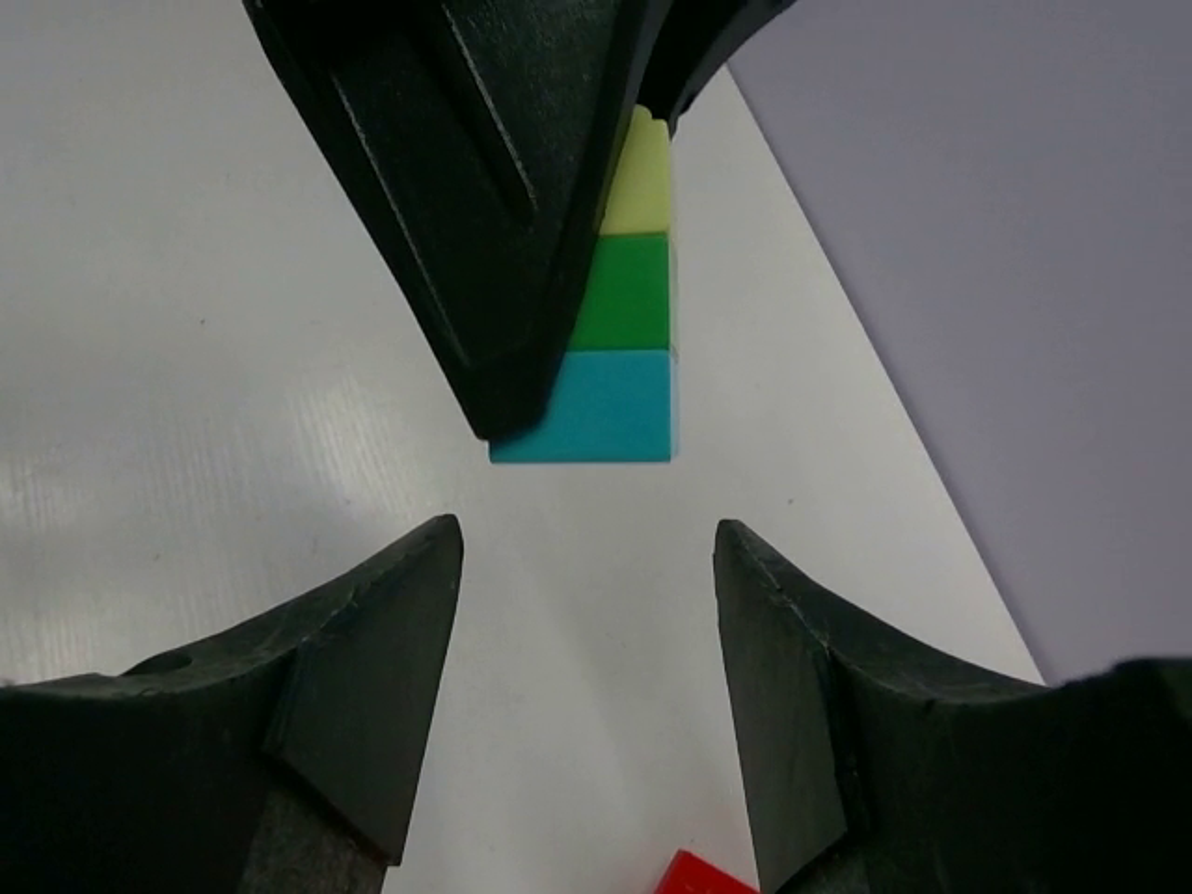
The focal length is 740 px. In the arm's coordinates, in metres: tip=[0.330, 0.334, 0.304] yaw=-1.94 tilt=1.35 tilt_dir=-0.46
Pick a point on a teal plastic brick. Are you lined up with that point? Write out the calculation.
Teal plastic brick: at (609, 408)
Where the gripper would land, going straight down: (584, 533)
Error right in the image ≈ -0.007 m (measured parallel to the ground, though from here the point appears right of the landing spot)
Error up in the image ≈ 0.009 m
Image right, in the arm's axes = (cos(yaw), sin(yaw)) = (cos(-1.94), sin(-1.94)) = (-0.361, -0.933)
Image up, in the arm's axes = (-sin(yaw), cos(yaw)) = (0.933, -0.361)
Move = error right * image right + error up * image up = -0.007 * (-0.361, -0.933) + 0.009 * (0.933, -0.361) = (0.011, 0.003) m
Goal = tip + move = (0.330, 0.334) + (0.011, 0.003) = (0.341, 0.337) m
Distance to move = sqrt(0.011^2 + 0.003^2) = 0.011 m
Lined up (within 0.02 m)? 0.011 < 0.02, so yes
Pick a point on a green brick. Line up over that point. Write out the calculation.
Green brick: at (626, 298)
Where the gripper would land, going straight down: (584, 533)
Error right in the image ≈ -0.008 m (measured parallel to the ground, though from here the point appears right of the landing spot)
Error up in the image ≈ 0.025 m
Image right, in the arm's axes = (cos(yaw), sin(yaw)) = (cos(-1.94), sin(-1.94)) = (-0.361, -0.933)
Image up, in the arm's axes = (-sin(yaw), cos(yaw)) = (0.933, -0.361)
Move = error right * image right + error up * image up = -0.008 * (-0.361, -0.933) + 0.025 * (0.933, -0.361) = (0.026, -0.002) m
Goal = tip + move = (0.330, 0.334) + (0.026, -0.002) = (0.356, 0.332) m
Distance to move = sqrt(0.026^2 + (-0.002)^2) = 0.026 m
Lined up already (within 0.02 m)? 0.026 >= 0.02, so no
